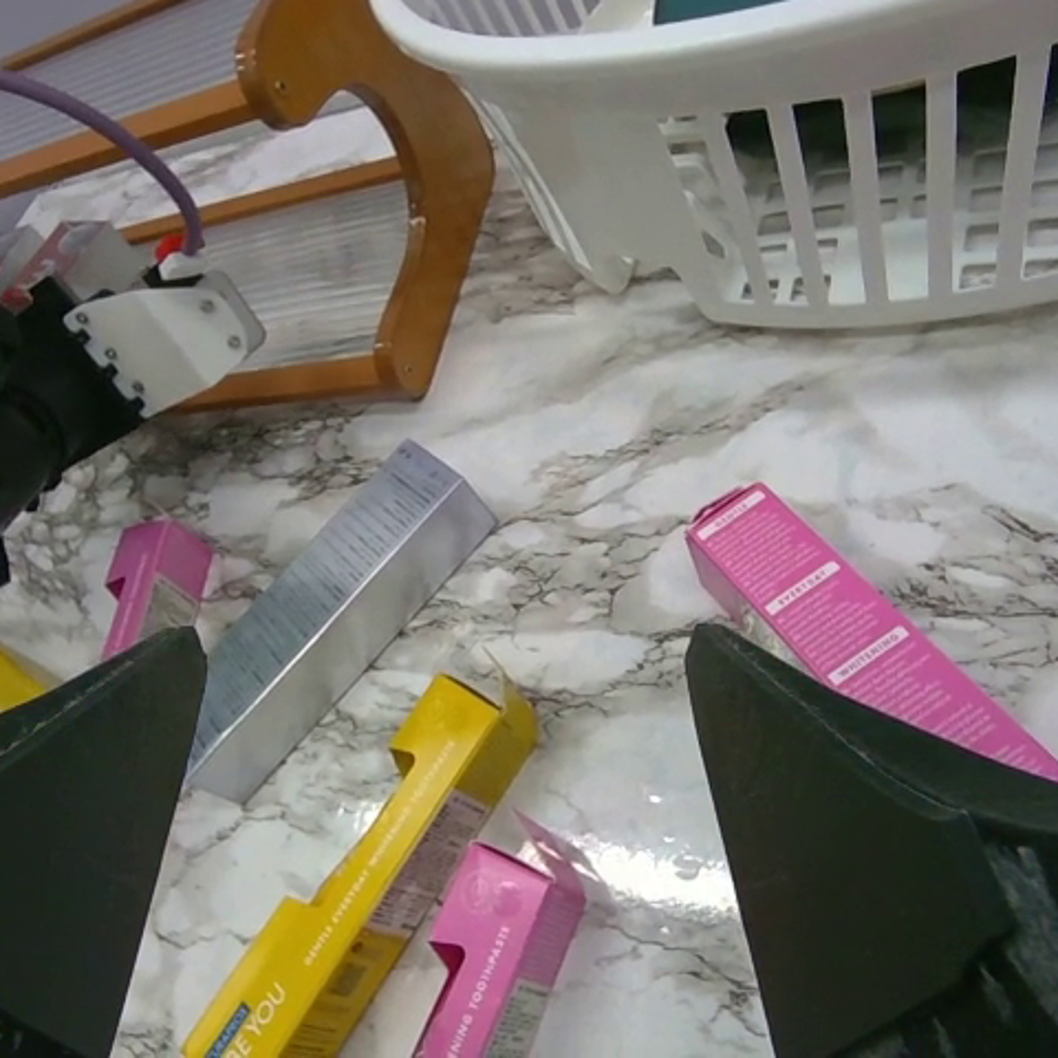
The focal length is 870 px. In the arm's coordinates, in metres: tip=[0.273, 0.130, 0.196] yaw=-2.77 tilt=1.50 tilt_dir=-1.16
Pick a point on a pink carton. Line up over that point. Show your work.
Pink carton: pixel (867, 640)
Spot straight below the gripper: (690, 881)
Error right in the image ≈ 0.071 m
Error up in the image ≈ 0.054 m
Image right, in the arm's axes = (cos(yaw), sin(yaw)) = (cos(-2.77), sin(-2.77)) = (-0.932, -0.363)
Image up, in the arm's axes = (-sin(yaw), cos(yaw)) = (0.363, -0.932)
Move = error right × image right + error up × image up = 0.071 × (-0.932, -0.363) + 0.054 × (0.363, -0.932) = (-0.047, -0.076) m
New position = tip + move = (0.273, 0.130) + (-0.047, -0.076) = (0.226, 0.054) m
Distance to move = √((-0.047)² + (-0.076)²) = 0.089 m
Lined up to begin with (within 0.02 m)? 0.089 ≥ 0.02, so no
